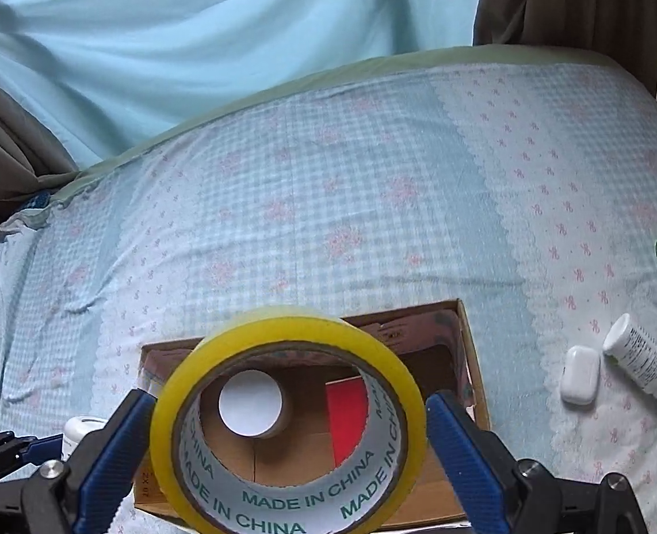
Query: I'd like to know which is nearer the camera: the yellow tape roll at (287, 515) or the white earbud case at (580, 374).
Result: yellow tape roll
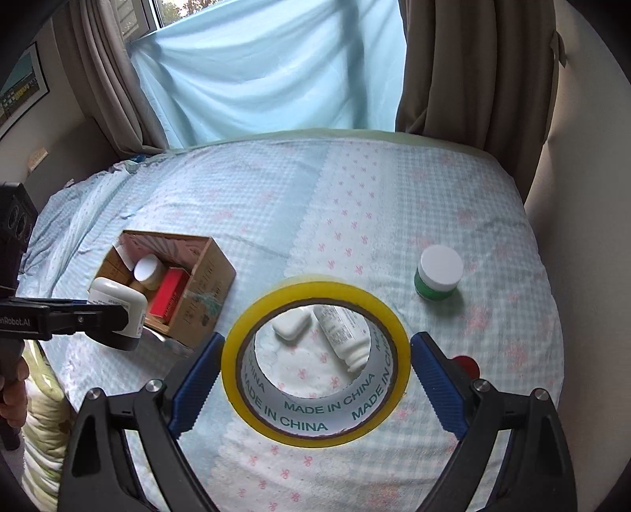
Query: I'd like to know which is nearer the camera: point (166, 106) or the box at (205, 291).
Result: box at (205, 291)
